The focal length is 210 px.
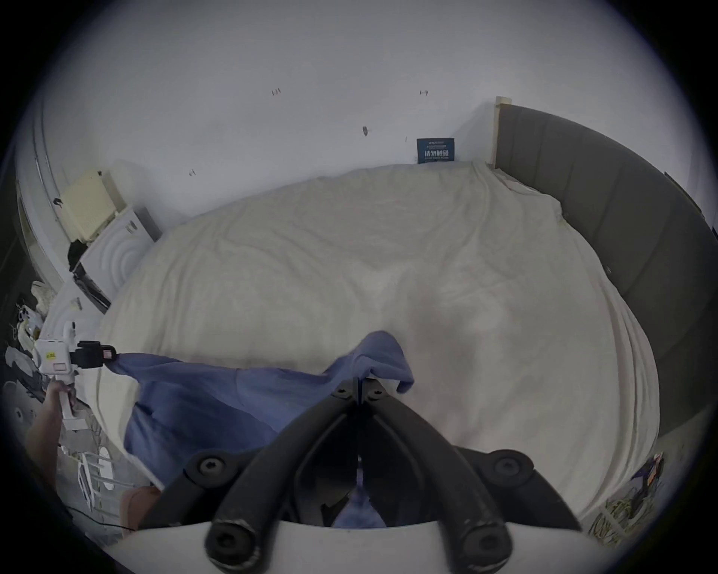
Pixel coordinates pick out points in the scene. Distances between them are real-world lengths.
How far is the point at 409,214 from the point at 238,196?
0.97 meters

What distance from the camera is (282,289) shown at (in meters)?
0.42

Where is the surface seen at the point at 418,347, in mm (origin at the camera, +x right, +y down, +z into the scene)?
(86, 88, 294)

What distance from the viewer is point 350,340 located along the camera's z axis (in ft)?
1.05

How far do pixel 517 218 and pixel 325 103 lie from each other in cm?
84.6

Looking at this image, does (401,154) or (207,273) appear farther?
(401,154)

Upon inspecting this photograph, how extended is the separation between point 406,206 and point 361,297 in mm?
328

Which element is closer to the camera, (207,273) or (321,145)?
(207,273)

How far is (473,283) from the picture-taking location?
340 mm

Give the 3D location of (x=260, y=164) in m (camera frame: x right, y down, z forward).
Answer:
(-0.487, -0.607, 0.861)

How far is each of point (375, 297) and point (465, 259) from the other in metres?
0.19

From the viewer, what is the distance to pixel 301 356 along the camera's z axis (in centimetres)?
31.9

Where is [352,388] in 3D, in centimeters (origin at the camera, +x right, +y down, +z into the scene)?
(-0.3, 4.9, 9.5)

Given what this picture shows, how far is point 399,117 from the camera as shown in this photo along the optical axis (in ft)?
2.32

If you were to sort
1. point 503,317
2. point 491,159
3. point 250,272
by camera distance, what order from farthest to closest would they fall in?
point 491,159
point 250,272
point 503,317

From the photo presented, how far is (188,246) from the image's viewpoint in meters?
0.70

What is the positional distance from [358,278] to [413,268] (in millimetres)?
106

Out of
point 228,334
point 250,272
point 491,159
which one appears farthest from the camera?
point 491,159

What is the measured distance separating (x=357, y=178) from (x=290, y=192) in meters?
0.29

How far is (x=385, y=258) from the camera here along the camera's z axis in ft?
1.39

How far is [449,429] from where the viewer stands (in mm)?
215

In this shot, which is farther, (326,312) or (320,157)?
(320,157)

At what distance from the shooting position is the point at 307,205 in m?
0.68
